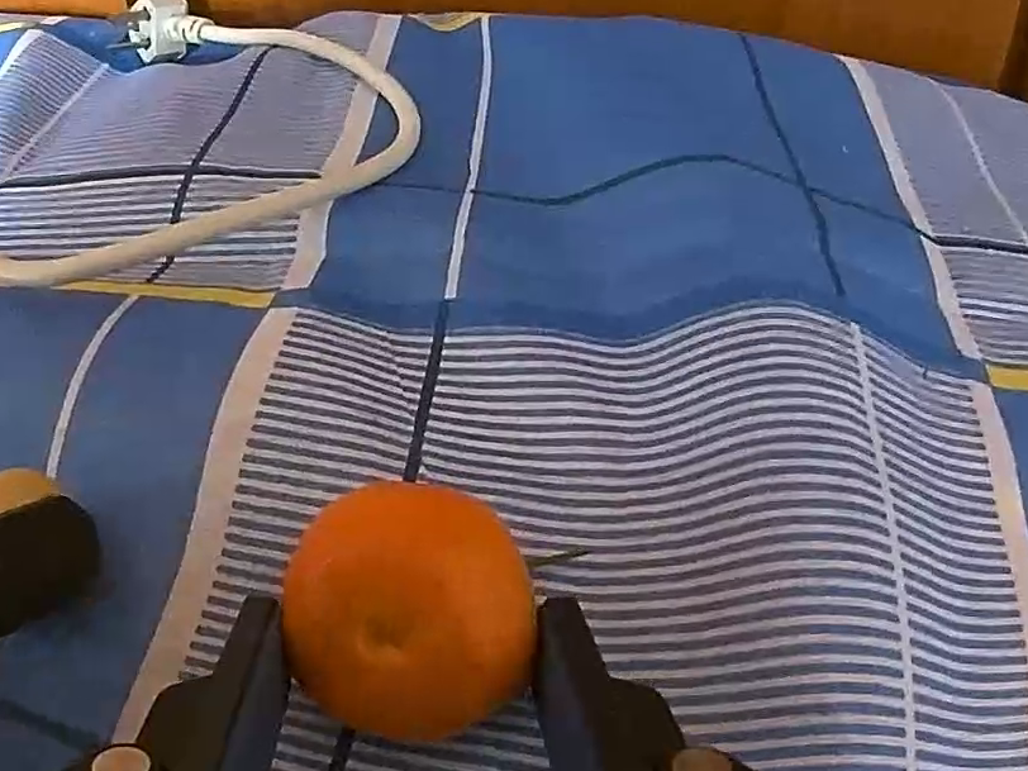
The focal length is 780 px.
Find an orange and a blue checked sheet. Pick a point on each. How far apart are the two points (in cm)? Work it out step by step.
Orange: at (408, 586), depth ≈ 10.1 cm
Blue checked sheet: at (964, 443), depth ≈ 13.3 cm
Difference in the image plane ≈ 11.8 cm
Depth difference = 13.3 − 10.1 = 3.2 cm
Distance = √(difference in the image plane² + depth difference²) = √(11.8² + 3.2²) = 12.2 cm
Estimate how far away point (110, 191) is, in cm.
21.0
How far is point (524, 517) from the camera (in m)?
0.140
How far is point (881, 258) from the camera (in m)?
0.166
